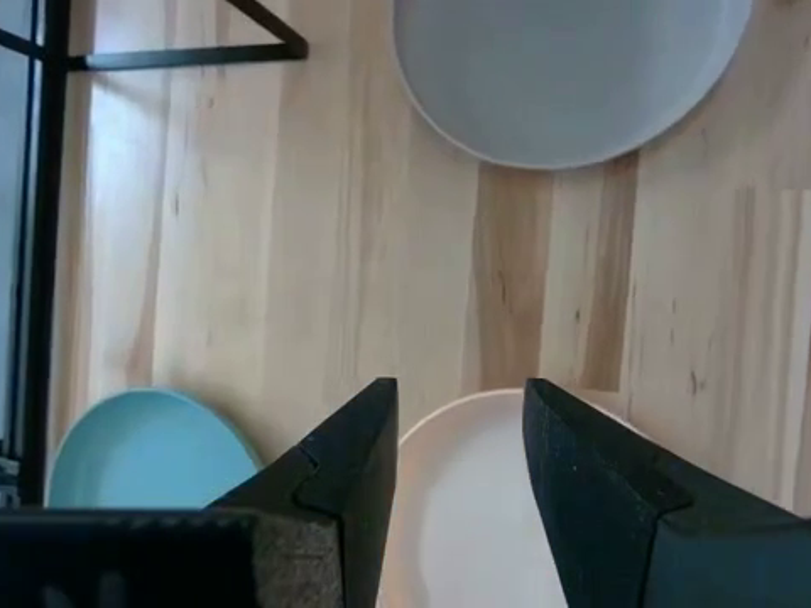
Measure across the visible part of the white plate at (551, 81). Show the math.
Actual size ≈ 16.9 cm
Edges: (406, 84), (712, 84)
Size in the image = 712 − 406 = 306 px
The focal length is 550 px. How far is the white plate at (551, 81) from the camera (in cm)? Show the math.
Distance = focal length × actual size / size in the image = 550 × 16.9 / 306 = 30.4 cm
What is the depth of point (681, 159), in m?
0.29
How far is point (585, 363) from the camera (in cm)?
30.6
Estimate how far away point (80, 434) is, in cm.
38.7
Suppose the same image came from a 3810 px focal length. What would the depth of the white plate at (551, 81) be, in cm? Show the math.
Distance = focal length × actual size / size in the image = 3810 × 16.9 / 306 = 210.4 cm
